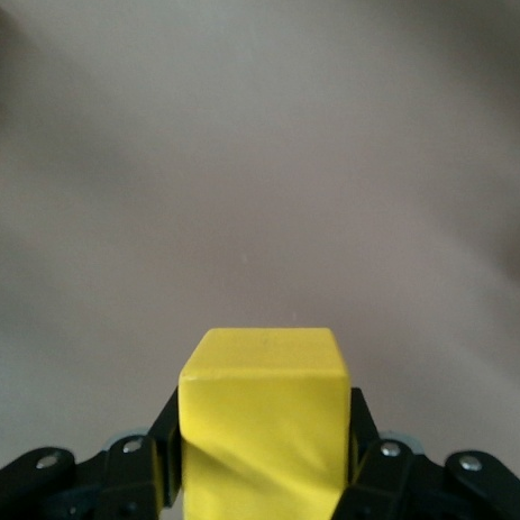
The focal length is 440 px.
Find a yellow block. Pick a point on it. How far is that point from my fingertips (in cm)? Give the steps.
Where the fingertips would meet: pixel (272, 410), depth ≈ 16.4 cm
Yellow block: pixel (265, 393), depth ≈ 13.0 cm
Ahead = object depth - fingertip depth = 13.0 - 16.4 = -3.4 cm
Right of the fingertips ≈ 0.0 cm
Down from the fingertips ≈ -1.7 cm
Distance = √(ahead² + right² + down²) = √((-3.4)² + 0.0² + (-1.7)²) = 3.8 cm
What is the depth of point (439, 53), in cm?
49.6
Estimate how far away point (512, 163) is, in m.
0.512
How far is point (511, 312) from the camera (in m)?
0.543
